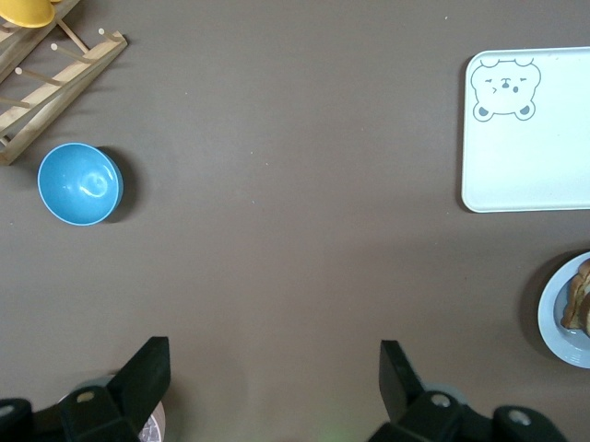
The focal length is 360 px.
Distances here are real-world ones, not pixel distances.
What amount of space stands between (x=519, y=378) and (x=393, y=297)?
0.975ft

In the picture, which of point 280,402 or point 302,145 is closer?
point 302,145

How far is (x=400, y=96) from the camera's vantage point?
0.602m

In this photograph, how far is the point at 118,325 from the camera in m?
0.672

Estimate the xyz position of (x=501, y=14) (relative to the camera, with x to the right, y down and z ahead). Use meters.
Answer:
(0.334, -0.346, 0.580)

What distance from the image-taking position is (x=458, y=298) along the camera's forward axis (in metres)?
0.655

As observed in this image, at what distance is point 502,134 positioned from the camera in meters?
0.608

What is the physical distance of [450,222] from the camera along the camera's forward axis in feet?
2.079

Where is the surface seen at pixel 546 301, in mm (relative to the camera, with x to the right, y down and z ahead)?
(436, 135, 622)

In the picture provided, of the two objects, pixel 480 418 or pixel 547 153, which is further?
pixel 547 153

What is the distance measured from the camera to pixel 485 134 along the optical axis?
60.9 cm

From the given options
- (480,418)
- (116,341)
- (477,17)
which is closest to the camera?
(480,418)

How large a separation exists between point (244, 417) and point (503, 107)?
74.2 centimetres

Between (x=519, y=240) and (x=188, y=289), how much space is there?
0.607 meters

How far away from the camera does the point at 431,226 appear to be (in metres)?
0.635

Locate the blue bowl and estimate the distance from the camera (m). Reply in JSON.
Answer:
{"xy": [80, 183], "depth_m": 0.615}

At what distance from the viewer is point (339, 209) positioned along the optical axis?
0.633 metres

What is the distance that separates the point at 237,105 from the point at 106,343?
51.0 cm
